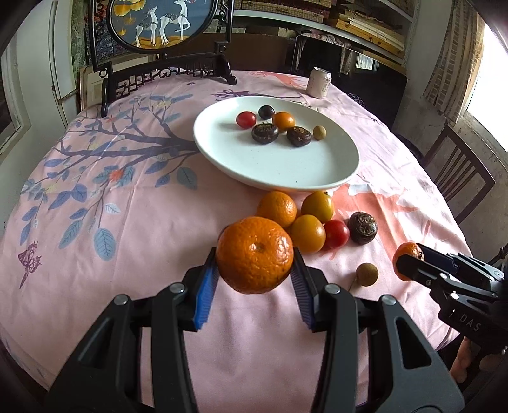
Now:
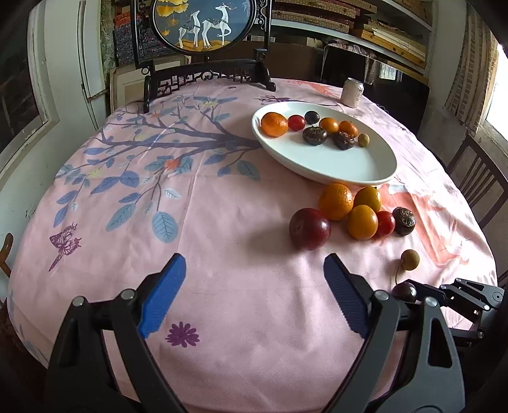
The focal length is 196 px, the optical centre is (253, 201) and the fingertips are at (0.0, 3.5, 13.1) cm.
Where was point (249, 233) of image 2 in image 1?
[179, 249]
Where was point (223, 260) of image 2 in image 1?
[154, 278]
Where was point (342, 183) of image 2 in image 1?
[282, 191]
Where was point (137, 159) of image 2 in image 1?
[87, 170]
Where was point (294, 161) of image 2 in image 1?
[228, 167]
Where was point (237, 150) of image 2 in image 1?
[179, 155]
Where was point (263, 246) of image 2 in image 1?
[193, 263]
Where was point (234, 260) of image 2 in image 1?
[164, 279]
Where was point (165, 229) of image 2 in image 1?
[105, 246]
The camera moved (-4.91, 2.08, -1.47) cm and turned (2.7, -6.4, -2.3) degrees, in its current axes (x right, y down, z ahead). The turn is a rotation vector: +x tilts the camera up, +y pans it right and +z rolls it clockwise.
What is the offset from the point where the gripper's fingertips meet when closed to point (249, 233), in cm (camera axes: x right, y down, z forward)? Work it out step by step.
Same point in image 1: (179, 249)
Lens distortion: too large to triangulate
Estimated depth ≈ 19.4 cm
Right of the camera = (x - centre x) · depth / focal length = (249 - 253) · 19.4 / 196 = -0.4 cm
Down from the camera = (y - centre y) · depth / focal length = (233 - 201) · 19.4 / 196 = 3.2 cm
From the fingertips = (right, down, depth) - fingertips = (-0.4, 3.2, 19.4) - (0.0, 3.5, 13.1) = (-0.4, -0.3, 6.3) cm
Between the fingers? no
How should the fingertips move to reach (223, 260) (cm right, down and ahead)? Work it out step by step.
Same point in image 1: (154, 278)
Lens distortion: too large to triangulate
Estimated depth ≈ 17.3 cm
Right of the camera ≈ -2.8 cm
Down from the camera ≈ 5.4 cm
From the fingertips = (right, down, depth) - fingertips = (-2.8, 5.4, 17.3) - (0.0, 3.5, 13.1) = (-2.8, 1.9, 4.2) cm
Between the fingers? no
